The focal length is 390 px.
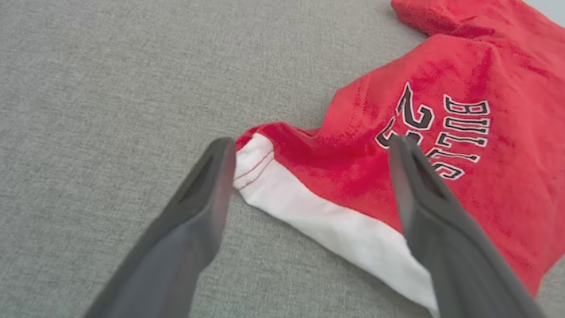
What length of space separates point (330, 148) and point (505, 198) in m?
0.08

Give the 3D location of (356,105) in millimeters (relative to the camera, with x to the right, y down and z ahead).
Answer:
(39, -28, 200)

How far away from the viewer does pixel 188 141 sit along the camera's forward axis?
198 mm

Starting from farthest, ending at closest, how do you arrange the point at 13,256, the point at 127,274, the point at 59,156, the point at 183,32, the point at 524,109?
the point at 183,32 > the point at 524,109 > the point at 59,156 > the point at 13,256 > the point at 127,274

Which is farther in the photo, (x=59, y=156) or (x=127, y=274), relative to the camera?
(x=59, y=156)

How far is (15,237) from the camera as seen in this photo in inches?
6.22

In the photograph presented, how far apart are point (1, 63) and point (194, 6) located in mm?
123

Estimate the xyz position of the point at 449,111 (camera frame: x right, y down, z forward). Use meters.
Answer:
(0.092, -0.027, 0.208)

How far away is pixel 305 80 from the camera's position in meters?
0.24

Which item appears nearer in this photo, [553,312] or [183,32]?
[553,312]

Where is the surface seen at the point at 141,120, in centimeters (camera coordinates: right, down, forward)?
(-7.2, -2.0, 20.1)

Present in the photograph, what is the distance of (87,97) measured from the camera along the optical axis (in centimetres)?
20.3

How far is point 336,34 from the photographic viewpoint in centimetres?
28.6

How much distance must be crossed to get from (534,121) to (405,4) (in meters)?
0.16

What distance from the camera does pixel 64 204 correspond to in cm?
16.9

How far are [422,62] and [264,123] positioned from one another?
9.8cm

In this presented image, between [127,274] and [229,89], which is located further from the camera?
[229,89]

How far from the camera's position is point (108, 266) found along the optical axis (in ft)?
0.52

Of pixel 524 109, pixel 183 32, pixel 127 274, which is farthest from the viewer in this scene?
pixel 183 32

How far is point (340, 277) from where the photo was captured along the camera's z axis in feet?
0.58

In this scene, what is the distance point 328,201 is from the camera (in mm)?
184

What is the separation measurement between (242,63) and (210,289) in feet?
0.45

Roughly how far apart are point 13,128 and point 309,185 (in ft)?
0.47
